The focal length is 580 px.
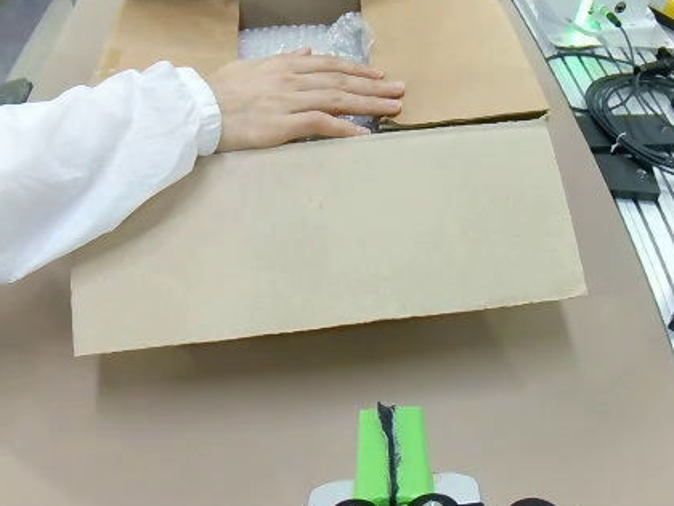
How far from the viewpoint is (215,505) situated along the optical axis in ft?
1.133

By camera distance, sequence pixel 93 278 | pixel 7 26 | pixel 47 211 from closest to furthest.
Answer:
1. pixel 47 211
2. pixel 93 278
3. pixel 7 26

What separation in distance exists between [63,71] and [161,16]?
211 mm

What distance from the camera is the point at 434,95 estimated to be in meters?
0.408

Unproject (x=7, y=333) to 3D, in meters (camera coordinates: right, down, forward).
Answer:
(-0.276, 0.064, 0.428)

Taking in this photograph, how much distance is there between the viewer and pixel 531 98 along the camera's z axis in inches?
15.70

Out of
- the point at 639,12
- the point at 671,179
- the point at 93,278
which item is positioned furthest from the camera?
the point at 639,12

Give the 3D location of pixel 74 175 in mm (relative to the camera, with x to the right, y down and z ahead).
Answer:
(-157, -47, 323)

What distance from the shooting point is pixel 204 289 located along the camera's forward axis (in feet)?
1.134

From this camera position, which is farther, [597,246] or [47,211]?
[597,246]

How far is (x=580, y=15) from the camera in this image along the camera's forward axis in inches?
32.67

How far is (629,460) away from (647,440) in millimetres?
20

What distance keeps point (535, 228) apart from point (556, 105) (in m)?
0.262

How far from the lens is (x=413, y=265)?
0.338 metres

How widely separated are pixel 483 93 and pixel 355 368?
0.715ft

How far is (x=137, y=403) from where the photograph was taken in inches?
15.34

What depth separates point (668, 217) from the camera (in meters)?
0.637

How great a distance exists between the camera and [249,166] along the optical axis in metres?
0.376

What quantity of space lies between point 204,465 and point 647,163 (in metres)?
0.627

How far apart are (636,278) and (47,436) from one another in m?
0.469

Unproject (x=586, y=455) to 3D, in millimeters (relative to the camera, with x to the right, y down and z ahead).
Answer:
(166, 133, 345)
